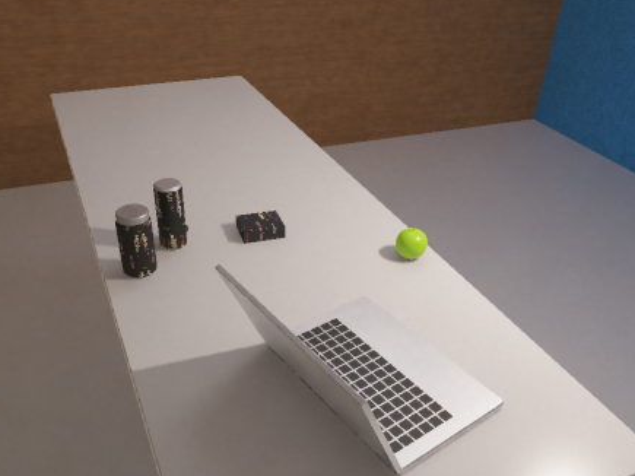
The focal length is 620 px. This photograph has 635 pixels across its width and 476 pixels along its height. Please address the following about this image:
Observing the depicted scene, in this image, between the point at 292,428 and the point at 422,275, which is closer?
the point at 292,428

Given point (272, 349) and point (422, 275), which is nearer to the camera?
point (272, 349)

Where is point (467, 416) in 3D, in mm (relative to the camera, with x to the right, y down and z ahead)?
(210, 250, 853)

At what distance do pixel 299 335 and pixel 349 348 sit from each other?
0.08m

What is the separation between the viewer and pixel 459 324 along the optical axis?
1.05 m

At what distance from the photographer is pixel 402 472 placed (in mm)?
776

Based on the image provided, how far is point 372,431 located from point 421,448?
0.14 metres

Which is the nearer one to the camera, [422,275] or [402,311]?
[402,311]

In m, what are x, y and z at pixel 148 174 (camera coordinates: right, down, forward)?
(-0.406, -0.152, 1.487)

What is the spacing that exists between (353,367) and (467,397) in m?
0.17

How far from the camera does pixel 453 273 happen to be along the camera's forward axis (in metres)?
1.18

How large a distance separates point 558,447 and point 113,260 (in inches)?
32.62

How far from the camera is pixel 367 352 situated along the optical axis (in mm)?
958

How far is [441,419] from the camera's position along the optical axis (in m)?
0.85

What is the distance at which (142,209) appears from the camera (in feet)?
3.56

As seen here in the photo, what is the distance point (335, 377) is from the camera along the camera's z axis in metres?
0.67

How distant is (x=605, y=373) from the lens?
2.26 metres

